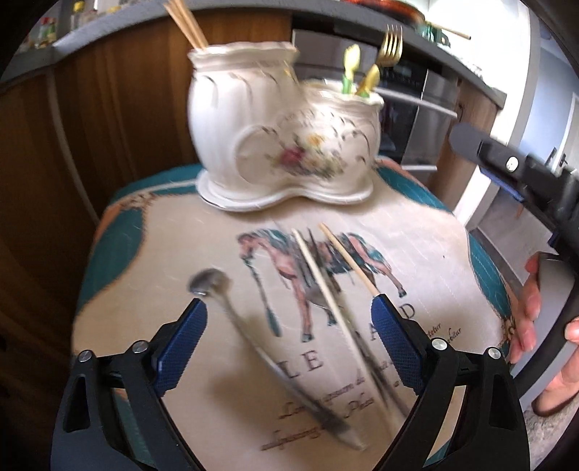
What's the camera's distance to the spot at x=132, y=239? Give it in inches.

~6.9 inches

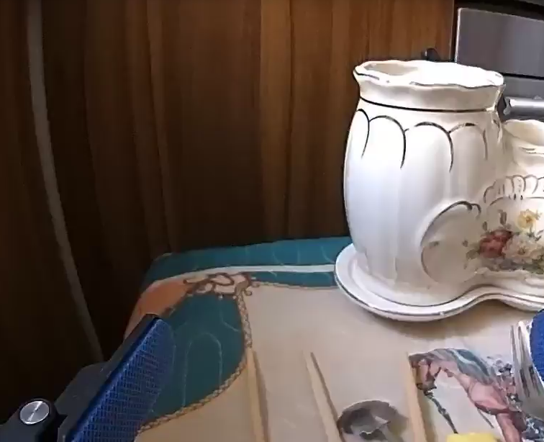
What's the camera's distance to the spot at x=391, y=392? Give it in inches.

~8.5 inches

